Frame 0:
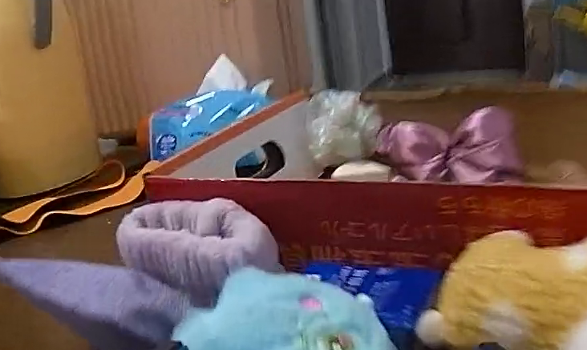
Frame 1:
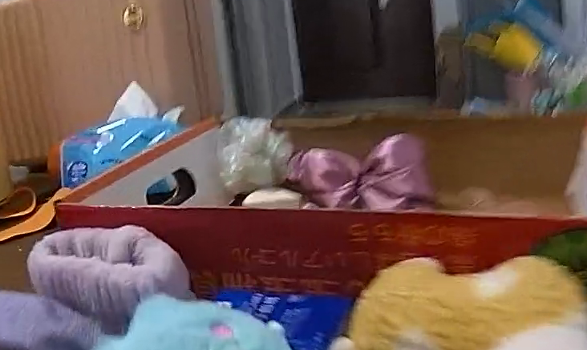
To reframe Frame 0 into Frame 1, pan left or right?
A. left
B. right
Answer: B
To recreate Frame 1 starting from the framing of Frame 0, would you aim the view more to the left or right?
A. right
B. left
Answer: A
